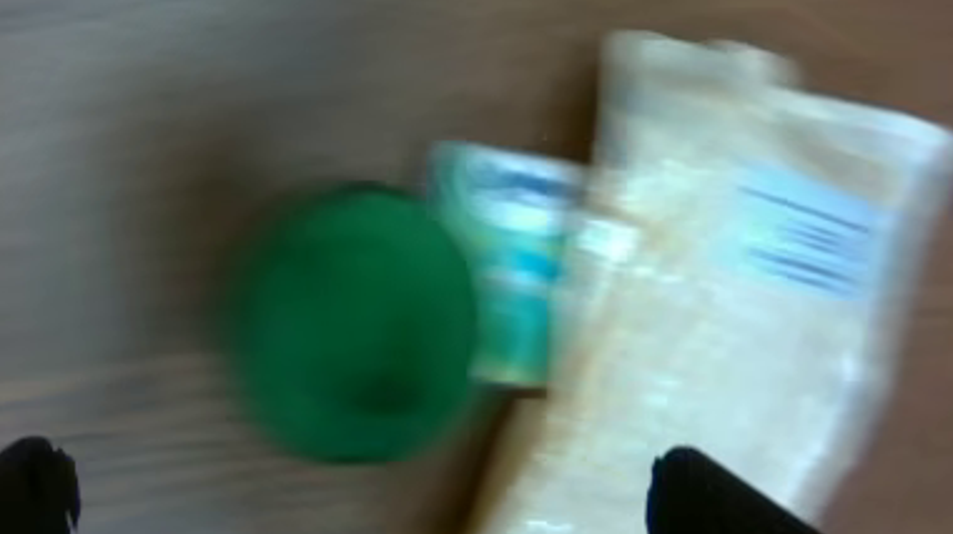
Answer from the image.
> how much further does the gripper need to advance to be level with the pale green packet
15.6 cm.
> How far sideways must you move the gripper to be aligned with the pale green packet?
Best guess: 3.8 cm right.
